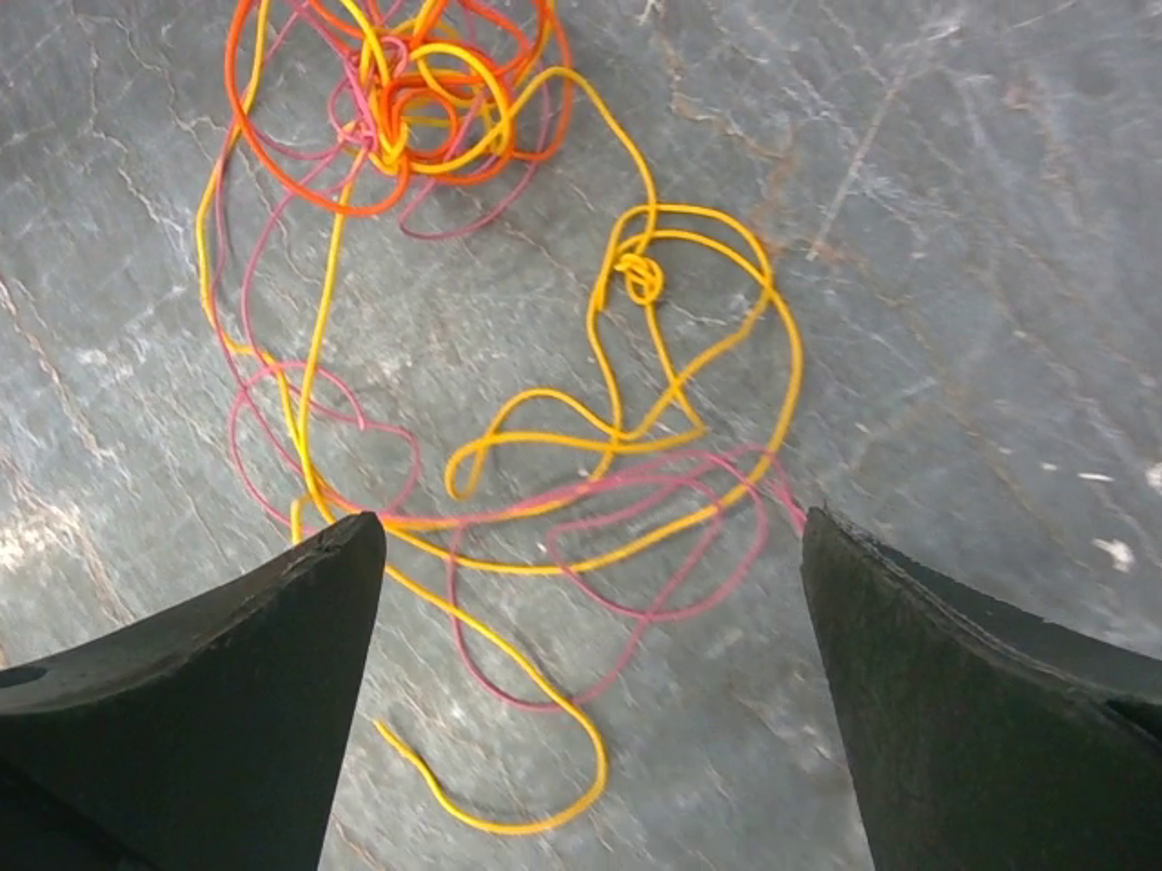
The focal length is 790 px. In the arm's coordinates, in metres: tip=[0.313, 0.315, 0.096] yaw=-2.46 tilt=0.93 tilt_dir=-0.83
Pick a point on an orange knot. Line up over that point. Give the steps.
Orange knot: at (413, 91)
Going straight down, the gripper lands at: (616, 506)
Gap right in the image ~ -0.060 m
Gap up in the image ~ 0.125 m
Image right, in the arm's axes = (cos(yaw), sin(yaw)) = (cos(-2.46), sin(-2.46)) = (-0.777, -0.630)
Image up, in the arm's axes = (-sin(yaw), cos(yaw)) = (0.630, -0.777)
Move = gap right * image right + gap up * image up = -0.060 * (-0.777, -0.630) + 0.125 * (0.630, -0.777) = (0.125, -0.059) m
New position = tip + move = (0.313, 0.315) + (0.125, -0.059) = (0.438, 0.256) m
Length of the move = sqrt(0.125**2 + (-0.059)**2) = 0.138 m
Lined up before the move (within 0.02 m)? 0.138 >= 0.02, so no
